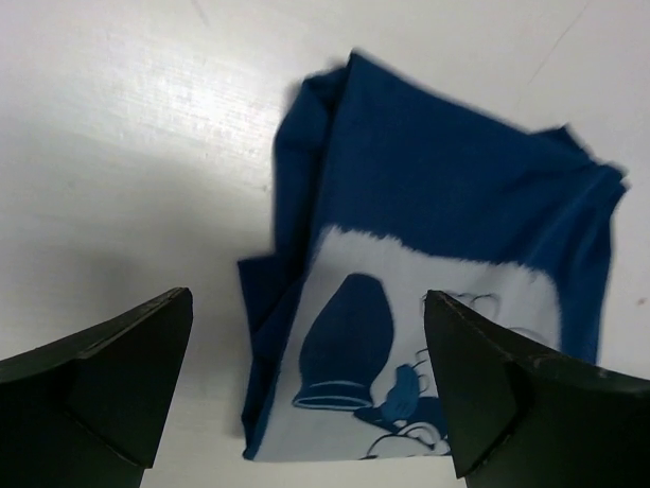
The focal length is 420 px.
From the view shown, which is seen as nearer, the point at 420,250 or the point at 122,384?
the point at 122,384

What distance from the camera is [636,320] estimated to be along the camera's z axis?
1.131ft

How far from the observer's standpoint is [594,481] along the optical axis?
0.197ft

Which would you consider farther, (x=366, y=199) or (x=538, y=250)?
(x=538, y=250)

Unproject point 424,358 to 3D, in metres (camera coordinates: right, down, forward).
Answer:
(0.058, 0.066, 0.241)

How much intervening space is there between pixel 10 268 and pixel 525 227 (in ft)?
0.919

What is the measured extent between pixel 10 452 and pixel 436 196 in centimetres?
21.2

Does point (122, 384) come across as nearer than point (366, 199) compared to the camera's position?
Yes

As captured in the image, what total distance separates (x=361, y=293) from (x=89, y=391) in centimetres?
15.4

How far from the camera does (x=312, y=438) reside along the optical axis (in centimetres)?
22.3

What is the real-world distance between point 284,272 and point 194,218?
5.6 cm

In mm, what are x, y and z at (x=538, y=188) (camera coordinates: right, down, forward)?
(132, -34, 258)

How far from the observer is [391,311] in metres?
0.230

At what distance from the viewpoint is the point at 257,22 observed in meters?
0.210

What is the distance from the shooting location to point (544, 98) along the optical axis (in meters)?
0.274

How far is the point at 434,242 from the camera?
236 mm

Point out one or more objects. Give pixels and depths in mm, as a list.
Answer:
- blue t-shirt (435, 205): 234 mm

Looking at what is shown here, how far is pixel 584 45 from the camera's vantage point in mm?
277
